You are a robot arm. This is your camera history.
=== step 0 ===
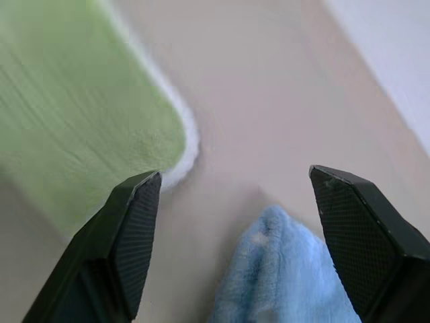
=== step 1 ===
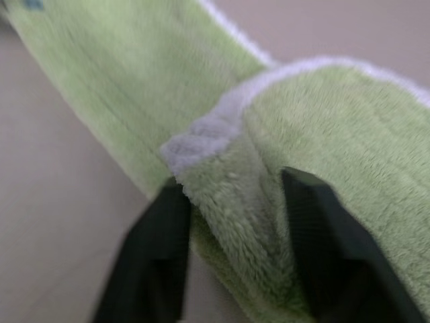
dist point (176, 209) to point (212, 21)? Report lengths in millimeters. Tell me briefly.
My estimate is 130 millimetres.

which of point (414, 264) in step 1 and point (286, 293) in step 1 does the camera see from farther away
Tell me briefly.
That's point (414, 264) in step 1.

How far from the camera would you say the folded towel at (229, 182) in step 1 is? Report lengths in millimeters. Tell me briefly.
I'd say 82 millimetres.

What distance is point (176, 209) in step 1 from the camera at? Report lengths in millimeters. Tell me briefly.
Estimated at 68 millimetres.

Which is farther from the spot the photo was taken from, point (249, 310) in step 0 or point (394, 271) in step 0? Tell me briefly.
point (249, 310) in step 0

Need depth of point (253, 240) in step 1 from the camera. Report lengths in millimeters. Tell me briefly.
75 millimetres, roughly.

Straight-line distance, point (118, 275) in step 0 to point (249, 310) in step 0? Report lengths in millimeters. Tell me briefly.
The distance is about 118 millimetres.

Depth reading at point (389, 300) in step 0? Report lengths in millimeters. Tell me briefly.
About 61 millimetres from the camera.

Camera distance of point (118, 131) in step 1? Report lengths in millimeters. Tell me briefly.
Around 120 millimetres.

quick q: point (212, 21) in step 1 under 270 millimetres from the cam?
Yep

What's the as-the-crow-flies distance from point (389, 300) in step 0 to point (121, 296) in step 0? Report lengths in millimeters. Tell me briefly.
64 millimetres or so.

